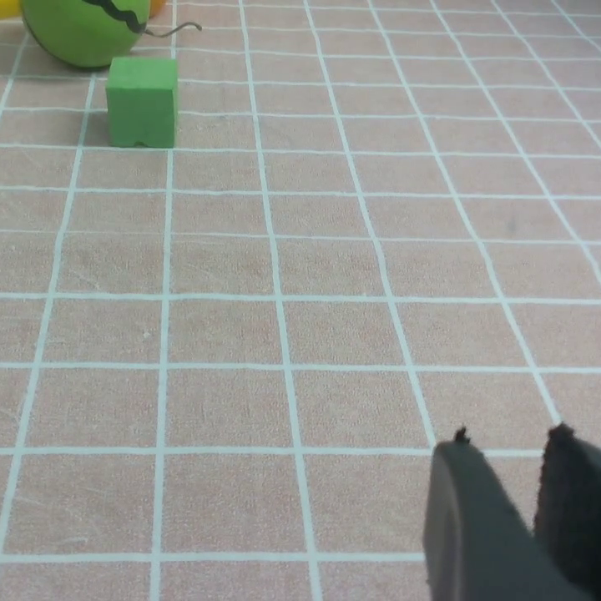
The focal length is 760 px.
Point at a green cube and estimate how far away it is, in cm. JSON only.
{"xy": [142, 101], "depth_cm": 39.1}
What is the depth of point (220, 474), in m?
0.257
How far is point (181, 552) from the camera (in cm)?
23.5
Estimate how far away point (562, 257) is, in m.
0.349
